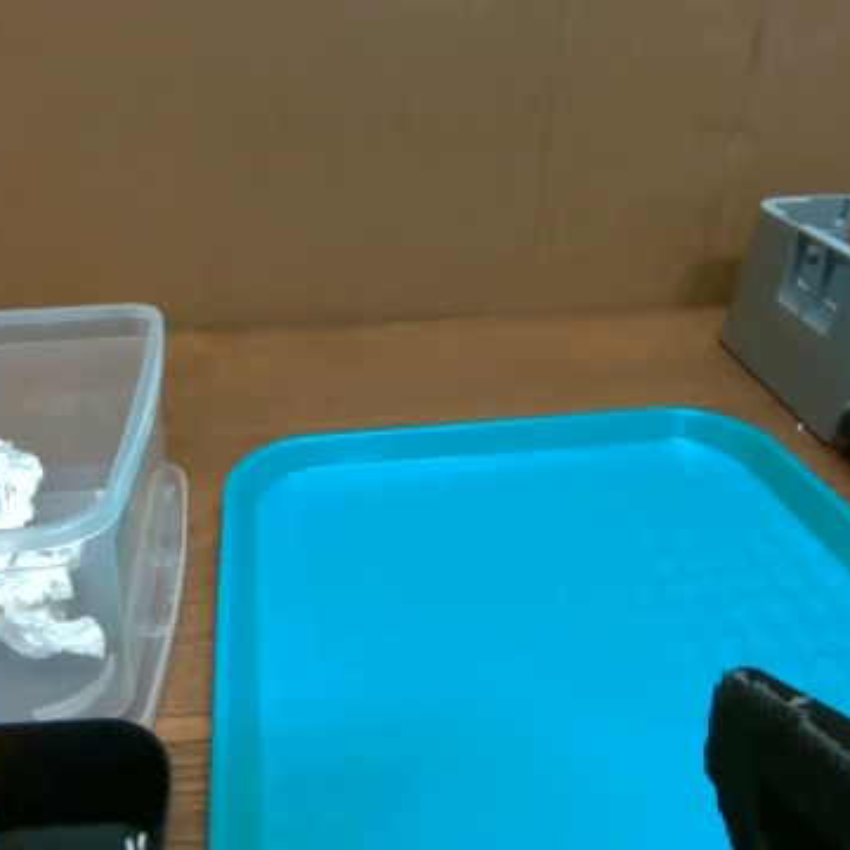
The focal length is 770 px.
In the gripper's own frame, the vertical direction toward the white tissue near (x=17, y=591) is down.
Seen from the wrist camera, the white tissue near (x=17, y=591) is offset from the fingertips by 10 cm to the left.
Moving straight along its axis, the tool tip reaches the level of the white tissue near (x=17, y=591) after 12 cm.
